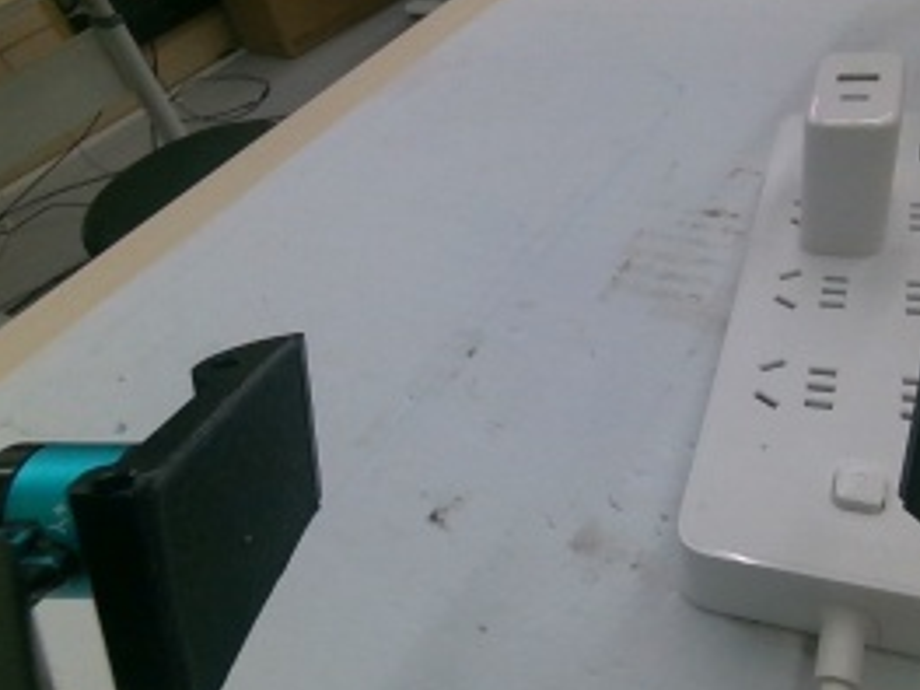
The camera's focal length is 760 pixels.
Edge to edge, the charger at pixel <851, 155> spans 25 mm.
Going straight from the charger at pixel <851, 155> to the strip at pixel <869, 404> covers 77 mm.
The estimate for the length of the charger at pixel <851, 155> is 64 mm.
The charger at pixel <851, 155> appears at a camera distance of 229 mm.
